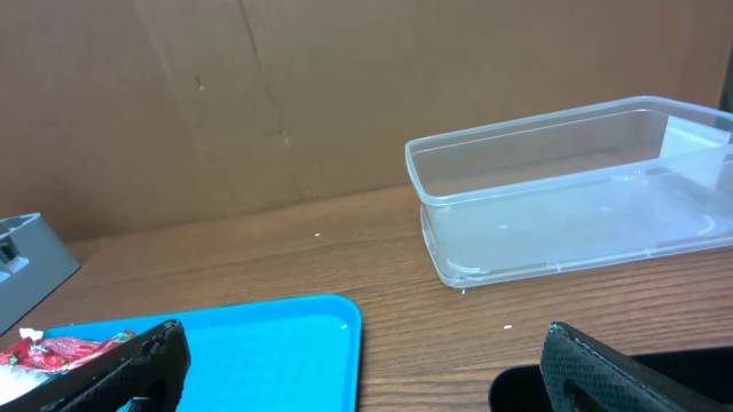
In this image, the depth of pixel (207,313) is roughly 15.7 inches.
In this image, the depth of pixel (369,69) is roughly 21.5 inches.
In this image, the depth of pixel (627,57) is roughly 20.7 inches.
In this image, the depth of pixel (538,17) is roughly 20.0 inches.
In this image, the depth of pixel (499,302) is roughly 13.6 inches.
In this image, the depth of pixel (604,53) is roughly 20.7 inches.
